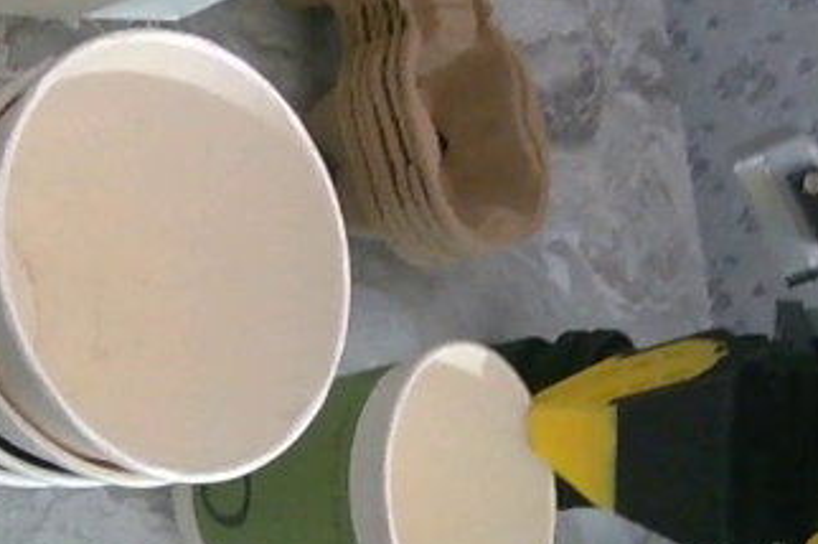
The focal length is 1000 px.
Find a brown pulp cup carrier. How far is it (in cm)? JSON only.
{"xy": [428, 125], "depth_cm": 40.7}
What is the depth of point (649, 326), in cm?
68.6
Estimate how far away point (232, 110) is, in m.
0.22
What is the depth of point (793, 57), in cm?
81.0
